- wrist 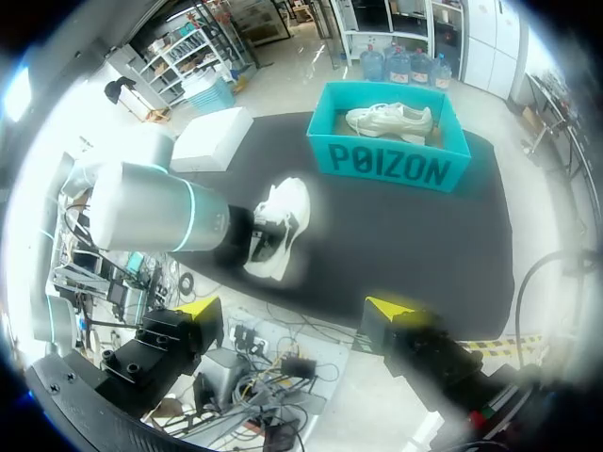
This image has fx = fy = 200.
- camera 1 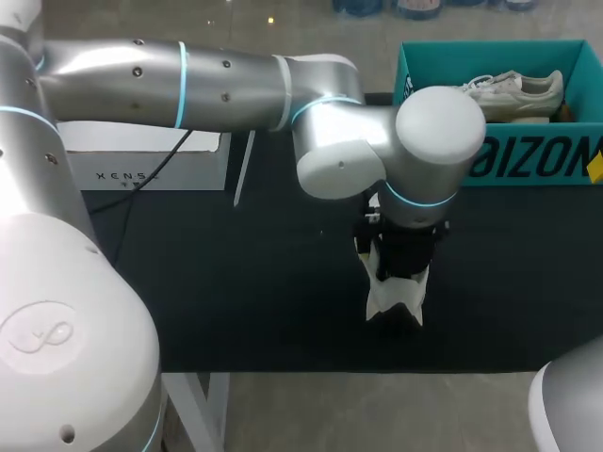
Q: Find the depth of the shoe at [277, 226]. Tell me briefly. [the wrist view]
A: It's roughly 46.5 cm from the lens.
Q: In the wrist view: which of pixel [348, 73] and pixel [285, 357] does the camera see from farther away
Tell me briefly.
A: That's pixel [348, 73].
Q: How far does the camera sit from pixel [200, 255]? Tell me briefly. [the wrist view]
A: Estimated at 61.8 cm.
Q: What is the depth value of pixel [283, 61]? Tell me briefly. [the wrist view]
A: Roughly 267.0 cm from the viewpoint.
